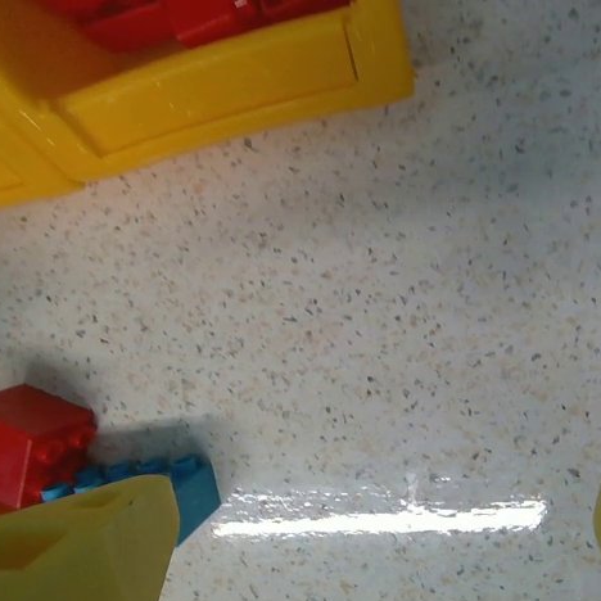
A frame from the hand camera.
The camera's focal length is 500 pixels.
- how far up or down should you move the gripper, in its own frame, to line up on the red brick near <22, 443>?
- 57 mm down.
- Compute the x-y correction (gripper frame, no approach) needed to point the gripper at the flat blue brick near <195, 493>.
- 73 mm to the left; 79 mm down.
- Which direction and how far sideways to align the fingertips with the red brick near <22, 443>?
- 137 mm to the left.
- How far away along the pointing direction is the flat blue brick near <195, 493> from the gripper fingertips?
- Roughly 77 mm.
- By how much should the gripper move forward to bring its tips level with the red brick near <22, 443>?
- Roughly 80 mm.
